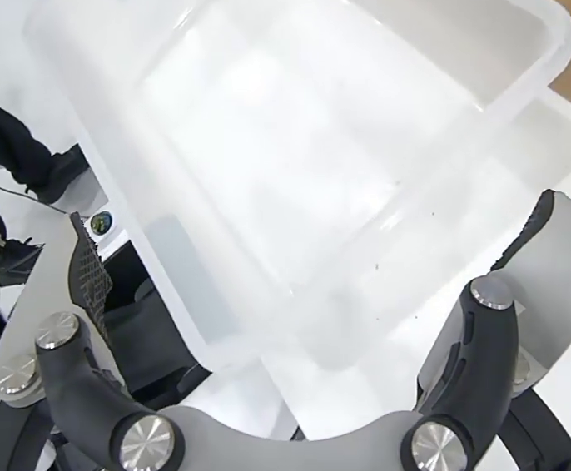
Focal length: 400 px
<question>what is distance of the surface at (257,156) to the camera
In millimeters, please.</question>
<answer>The camera is 291mm from the surface at (257,156).</answer>
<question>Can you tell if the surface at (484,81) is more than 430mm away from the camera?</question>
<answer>Nope.</answer>
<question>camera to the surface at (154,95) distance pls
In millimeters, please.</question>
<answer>Roughly 344mm.</answer>
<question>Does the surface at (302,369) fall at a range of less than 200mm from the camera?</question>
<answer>Nope.</answer>
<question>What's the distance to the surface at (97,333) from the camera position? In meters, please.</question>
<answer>Approximately 0.092m.</answer>
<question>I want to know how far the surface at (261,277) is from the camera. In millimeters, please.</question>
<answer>Maybe 277mm.</answer>
